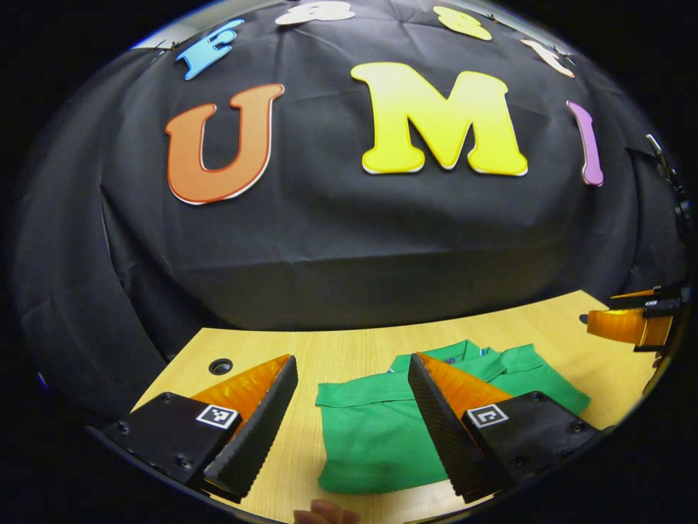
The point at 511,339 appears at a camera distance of 0.34 m.
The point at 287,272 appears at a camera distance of 0.42 m.
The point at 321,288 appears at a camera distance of 0.43 m.
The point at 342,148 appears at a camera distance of 0.35 m.
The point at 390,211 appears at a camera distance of 0.37 m.
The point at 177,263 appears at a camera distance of 0.43 m.
